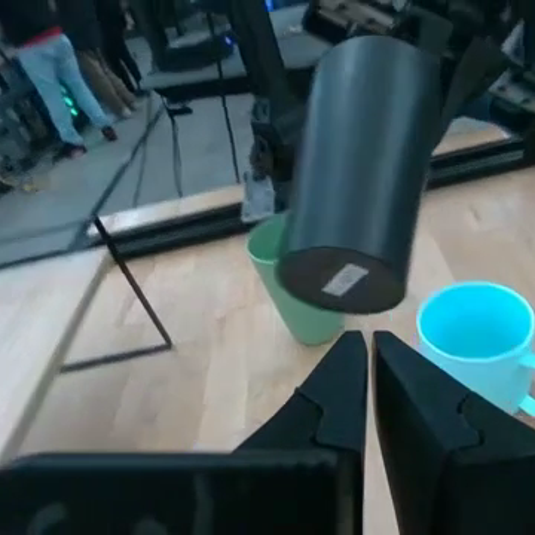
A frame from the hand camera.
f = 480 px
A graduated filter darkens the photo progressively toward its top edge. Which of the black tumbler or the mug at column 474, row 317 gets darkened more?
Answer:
the black tumbler
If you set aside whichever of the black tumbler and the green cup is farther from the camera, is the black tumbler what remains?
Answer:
yes
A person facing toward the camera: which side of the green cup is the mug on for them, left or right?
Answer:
left
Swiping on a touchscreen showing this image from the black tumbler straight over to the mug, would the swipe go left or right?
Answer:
right
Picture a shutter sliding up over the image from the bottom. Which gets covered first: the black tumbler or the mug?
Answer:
the mug
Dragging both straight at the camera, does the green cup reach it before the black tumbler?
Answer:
no
